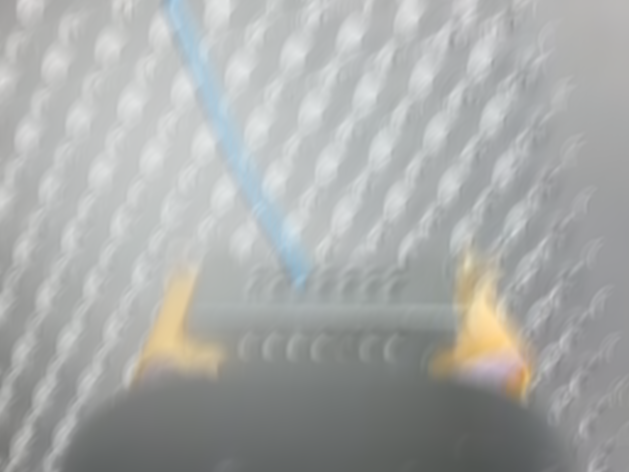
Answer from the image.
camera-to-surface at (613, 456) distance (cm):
30.3
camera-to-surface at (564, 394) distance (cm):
29.5
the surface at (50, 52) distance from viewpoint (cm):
26.0
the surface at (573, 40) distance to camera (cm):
25.0
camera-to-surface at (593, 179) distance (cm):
26.6
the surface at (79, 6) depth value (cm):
25.3
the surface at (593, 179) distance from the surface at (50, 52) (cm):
19.8
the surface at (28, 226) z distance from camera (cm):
28.1
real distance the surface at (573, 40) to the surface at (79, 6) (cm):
16.8
